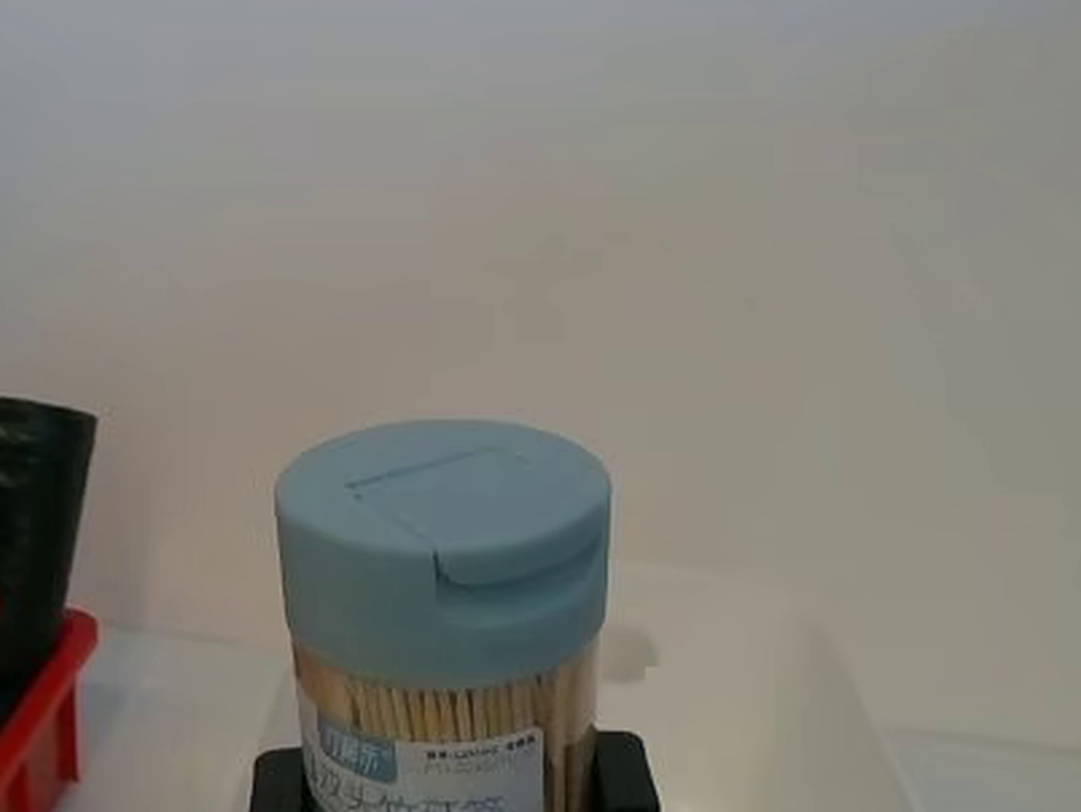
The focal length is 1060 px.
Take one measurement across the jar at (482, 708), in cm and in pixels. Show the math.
Actual span ≈ 4.0 cm
Edge pixels: (299, 708), (592, 708)
Span in the image = 592 - 299 = 293 px
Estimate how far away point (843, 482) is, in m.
0.482
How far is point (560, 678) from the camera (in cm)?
14.1
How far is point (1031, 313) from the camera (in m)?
0.440
